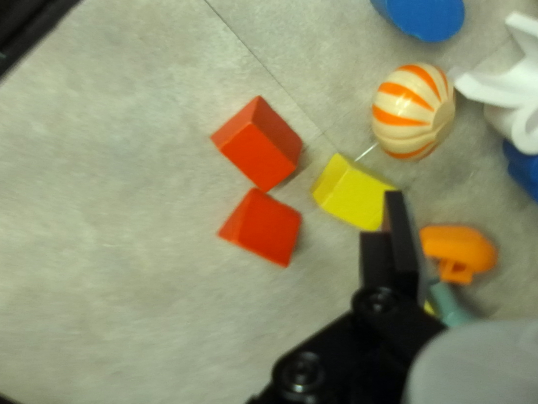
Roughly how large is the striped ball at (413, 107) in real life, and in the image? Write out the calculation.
Physical size ≈ 5.4 cm
Edges: (412, 161), (414, 63)
Size in pixels = √((414 − 412)² + (161 − 63)²) = 98 px
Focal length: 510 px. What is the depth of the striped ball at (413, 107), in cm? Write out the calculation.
Depth = focal length × physical size ÷ size in pixels = 510 × 5.4 ÷ 98 = 28.1 cm
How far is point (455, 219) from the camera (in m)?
0.371
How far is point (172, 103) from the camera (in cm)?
29.7
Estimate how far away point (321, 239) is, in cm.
35.9
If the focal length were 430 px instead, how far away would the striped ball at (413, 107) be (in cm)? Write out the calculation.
Depth = focal length × physical size ÷ size in pixels = 430 × 5.4 ÷ 98 = 23.7 cm
